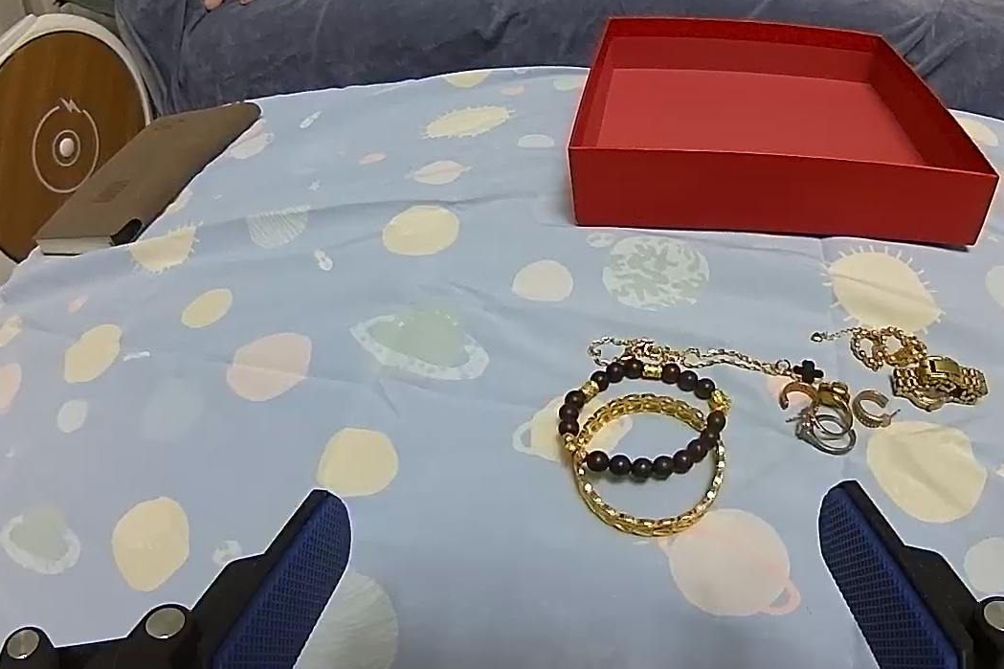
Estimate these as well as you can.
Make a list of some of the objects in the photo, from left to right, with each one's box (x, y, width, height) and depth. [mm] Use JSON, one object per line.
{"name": "brown notebook", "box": [36, 102, 224, 154], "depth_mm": 386}
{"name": "dark beaded bracelet", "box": [558, 354, 170, 126], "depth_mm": 233}
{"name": "gold bangle bracelet", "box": [562, 393, 163, 144], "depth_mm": 223}
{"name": "red box", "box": [569, 18, 429, 228], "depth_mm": 406}
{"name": "silver ring", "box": [795, 407, 63, 49], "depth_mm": 225}

